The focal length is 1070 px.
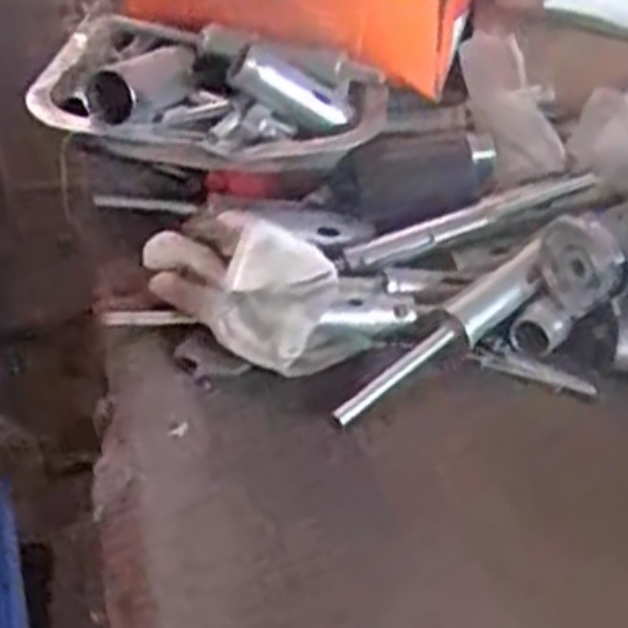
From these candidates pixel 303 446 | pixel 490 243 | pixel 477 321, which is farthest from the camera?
pixel 490 243

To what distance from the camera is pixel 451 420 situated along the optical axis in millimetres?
473

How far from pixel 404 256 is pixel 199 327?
0.123 meters

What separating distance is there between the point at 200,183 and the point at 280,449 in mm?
203

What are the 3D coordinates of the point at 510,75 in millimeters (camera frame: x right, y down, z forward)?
(115, -139, 620)

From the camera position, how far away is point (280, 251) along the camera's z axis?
46.3cm

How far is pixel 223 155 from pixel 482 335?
0.167m

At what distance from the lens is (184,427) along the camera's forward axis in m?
0.443

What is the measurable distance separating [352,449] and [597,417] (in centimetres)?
12.7

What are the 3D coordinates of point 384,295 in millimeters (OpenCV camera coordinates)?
(34, -9, 511)

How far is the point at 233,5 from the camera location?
59.3 cm

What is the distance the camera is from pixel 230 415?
44.9cm

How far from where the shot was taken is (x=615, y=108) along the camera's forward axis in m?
0.597

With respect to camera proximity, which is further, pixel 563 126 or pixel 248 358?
pixel 563 126

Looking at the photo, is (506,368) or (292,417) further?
(506,368)

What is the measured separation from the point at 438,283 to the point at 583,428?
0.102m

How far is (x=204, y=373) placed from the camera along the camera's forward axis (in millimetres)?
466

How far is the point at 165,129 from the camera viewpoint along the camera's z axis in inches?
22.40

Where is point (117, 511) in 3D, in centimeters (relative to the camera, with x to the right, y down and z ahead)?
(-7.5, 7.6, 41.4)

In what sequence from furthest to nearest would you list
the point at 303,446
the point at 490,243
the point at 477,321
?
the point at 490,243 > the point at 477,321 > the point at 303,446

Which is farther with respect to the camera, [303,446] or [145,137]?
[145,137]

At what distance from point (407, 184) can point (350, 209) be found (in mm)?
33

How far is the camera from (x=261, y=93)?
55.8cm
